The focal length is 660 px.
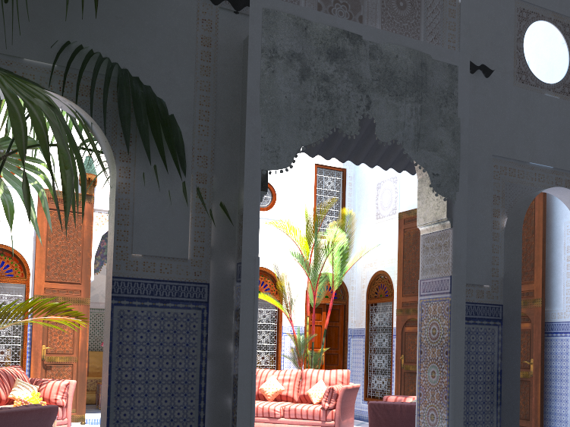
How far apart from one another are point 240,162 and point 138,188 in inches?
20.4

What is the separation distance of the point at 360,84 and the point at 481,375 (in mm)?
1773

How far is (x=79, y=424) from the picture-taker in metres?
7.05

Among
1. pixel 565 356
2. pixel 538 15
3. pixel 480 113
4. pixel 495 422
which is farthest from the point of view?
pixel 565 356

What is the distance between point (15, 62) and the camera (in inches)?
117

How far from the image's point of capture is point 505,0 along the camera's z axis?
4239 mm

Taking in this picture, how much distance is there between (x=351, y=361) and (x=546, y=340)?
3.37 m

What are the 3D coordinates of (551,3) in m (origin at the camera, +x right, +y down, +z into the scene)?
(1.69, -1.31, 4.41)

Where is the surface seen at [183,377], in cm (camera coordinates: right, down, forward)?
(-47, 75, 301)

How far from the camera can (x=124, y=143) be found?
3.10 metres

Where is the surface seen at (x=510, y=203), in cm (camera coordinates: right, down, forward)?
(136, -6, 402)

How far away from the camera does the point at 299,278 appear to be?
8473mm

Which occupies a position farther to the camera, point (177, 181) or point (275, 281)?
point (275, 281)

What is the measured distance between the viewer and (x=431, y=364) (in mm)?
3450

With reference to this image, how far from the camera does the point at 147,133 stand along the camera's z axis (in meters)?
3.04

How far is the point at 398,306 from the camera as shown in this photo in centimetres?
757

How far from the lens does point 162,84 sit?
3.22m

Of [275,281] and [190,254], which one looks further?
[275,281]

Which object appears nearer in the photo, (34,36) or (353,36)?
(34,36)

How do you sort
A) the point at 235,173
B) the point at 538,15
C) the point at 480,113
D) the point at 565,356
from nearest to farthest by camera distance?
the point at 235,173 → the point at 480,113 → the point at 538,15 → the point at 565,356

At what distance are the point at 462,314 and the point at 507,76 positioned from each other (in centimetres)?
160

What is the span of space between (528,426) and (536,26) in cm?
366

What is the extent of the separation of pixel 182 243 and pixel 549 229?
3.91 m
